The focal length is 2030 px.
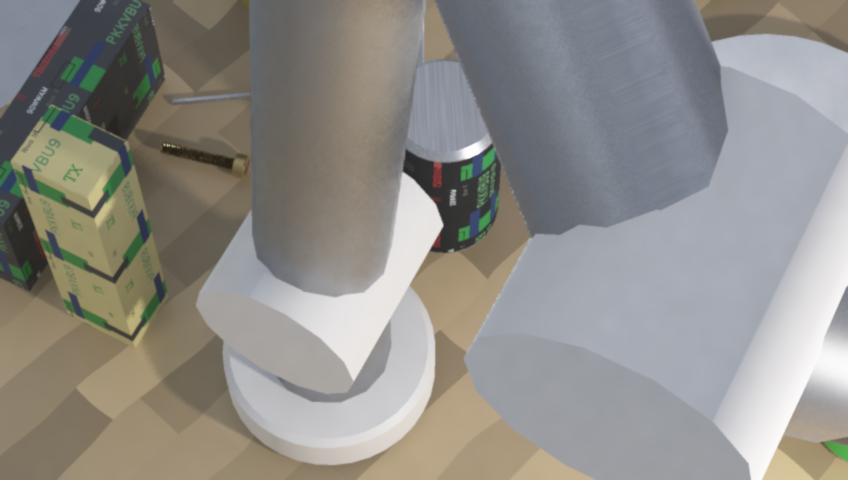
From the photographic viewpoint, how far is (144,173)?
48.81 inches

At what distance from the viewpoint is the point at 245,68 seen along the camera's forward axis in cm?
127.4

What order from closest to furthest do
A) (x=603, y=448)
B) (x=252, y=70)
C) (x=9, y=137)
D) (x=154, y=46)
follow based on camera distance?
(x=603, y=448), (x=252, y=70), (x=9, y=137), (x=154, y=46)

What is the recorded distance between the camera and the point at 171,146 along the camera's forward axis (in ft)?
4.054

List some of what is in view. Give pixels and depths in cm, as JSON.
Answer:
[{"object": "bolt", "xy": [209, 158], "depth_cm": 123.3}]

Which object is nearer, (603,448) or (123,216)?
(603,448)

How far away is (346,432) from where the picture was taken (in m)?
1.127

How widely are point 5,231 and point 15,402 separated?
10.7 centimetres

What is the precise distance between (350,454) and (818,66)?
38.6cm

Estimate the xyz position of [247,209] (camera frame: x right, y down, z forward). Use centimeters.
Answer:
(-10.7, -1.9, 122.9)

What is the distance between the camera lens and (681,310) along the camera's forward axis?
553 mm

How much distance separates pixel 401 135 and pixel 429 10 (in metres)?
0.419

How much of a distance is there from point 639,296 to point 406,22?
262mm

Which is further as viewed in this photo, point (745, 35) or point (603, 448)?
point (745, 35)

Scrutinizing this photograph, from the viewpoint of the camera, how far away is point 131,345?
1186mm

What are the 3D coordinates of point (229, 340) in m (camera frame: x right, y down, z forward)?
(-0.102, 0.053, 1.067)

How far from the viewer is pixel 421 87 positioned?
1126 mm

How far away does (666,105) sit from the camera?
56.6 centimetres
